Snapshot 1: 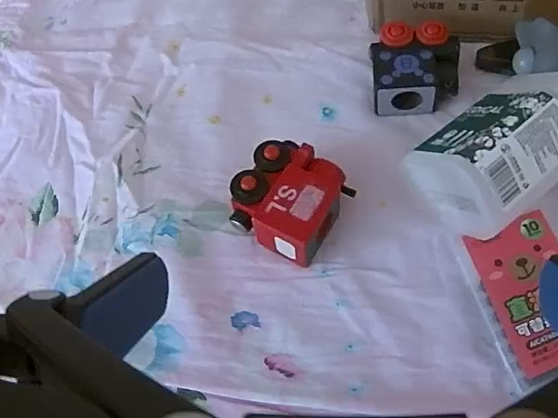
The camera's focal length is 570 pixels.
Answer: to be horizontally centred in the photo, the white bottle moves left.
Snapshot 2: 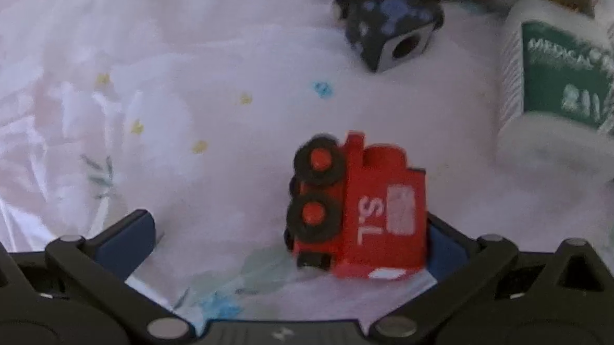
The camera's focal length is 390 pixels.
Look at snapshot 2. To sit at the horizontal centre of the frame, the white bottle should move left.
